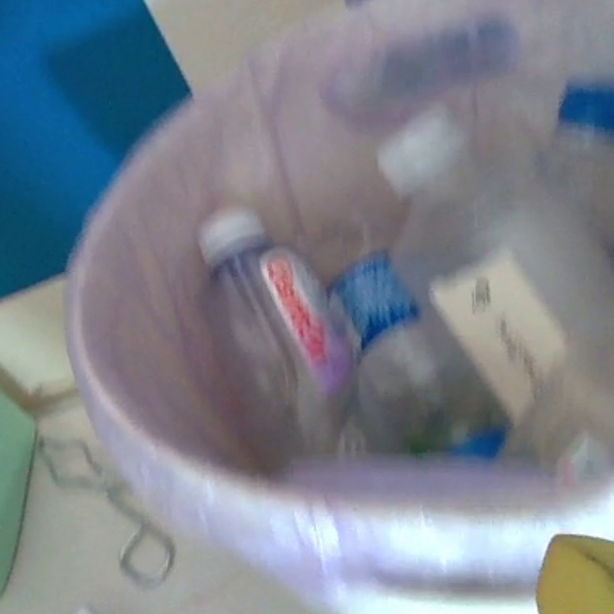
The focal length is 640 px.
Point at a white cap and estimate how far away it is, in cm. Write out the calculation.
Location: (230, 230)
Opposite edges: (201, 247), (255, 215)
Apparent span = sqrt((255 - 201)^2 + (247 - 215)^2) = 63 px
Real span: about 3.0 cm
Distance from the camera = focal length * real span / apparent span = 640 * 3.0 / 63 = 30.5 cm
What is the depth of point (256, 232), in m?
0.294
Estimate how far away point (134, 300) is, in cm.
25.2
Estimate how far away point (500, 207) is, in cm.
23.3
